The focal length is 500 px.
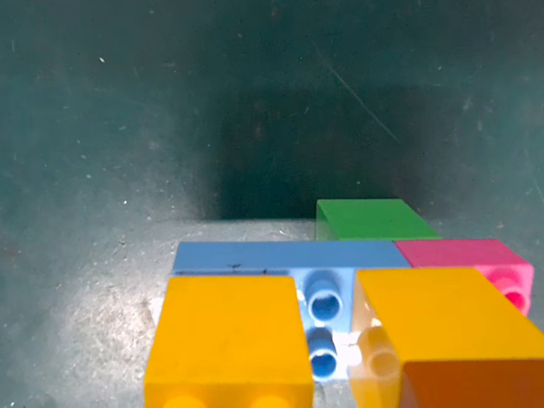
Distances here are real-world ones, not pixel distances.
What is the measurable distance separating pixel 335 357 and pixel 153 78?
10.2cm

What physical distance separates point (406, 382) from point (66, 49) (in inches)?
5.53

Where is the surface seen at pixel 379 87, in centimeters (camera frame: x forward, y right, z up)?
(17.4, 3.6, 3.7)

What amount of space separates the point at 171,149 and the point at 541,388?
0.415 feet

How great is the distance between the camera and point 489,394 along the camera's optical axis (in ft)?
0.296

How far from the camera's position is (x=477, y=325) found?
109mm

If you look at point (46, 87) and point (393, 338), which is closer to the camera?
point (393, 338)

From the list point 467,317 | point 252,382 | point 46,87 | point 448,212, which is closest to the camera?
point 252,382

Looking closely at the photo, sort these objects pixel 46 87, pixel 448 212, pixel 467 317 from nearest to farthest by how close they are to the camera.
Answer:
pixel 467 317 → pixel 46 87 → pixel 448 212

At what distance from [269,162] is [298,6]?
4.9cm

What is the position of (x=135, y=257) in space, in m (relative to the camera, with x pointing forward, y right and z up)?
(0.184, -0.051, -0.019)

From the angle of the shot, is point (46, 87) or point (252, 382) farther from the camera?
point (46, 87)

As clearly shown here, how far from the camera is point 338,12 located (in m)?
0.167

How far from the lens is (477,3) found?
0.170 m

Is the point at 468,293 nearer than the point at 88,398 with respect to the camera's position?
Yes

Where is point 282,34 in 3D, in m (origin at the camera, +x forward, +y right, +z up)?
(0.168, 0.003, 0.053)

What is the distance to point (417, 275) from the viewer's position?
0.418 feet

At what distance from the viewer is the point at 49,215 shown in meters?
0.177

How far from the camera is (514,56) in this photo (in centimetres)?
17.5

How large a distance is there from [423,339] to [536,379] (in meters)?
0.020

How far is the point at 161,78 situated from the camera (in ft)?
0.551

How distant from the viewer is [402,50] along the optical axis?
0.564 feet

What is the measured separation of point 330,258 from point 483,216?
83 mm
